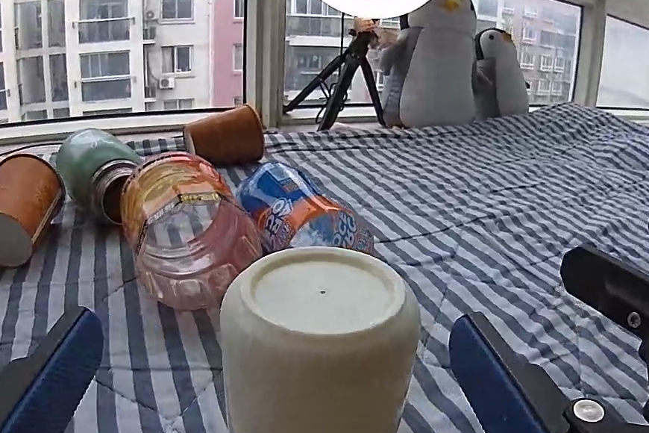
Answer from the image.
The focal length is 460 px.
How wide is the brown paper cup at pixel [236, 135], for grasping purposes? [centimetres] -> About 6.4 cm.
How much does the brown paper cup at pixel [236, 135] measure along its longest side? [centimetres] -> Roughly 9.4 cm at its longest.
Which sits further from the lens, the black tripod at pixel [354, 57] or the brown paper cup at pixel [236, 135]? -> That would be the black tripod.
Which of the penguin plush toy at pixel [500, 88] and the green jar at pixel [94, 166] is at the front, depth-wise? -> The green jar.
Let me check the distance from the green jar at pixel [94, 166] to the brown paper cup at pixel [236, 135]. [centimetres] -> Approximately 19.7 cm.
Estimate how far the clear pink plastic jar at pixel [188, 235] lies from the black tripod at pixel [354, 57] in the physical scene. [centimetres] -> Close to 53.1 cm.
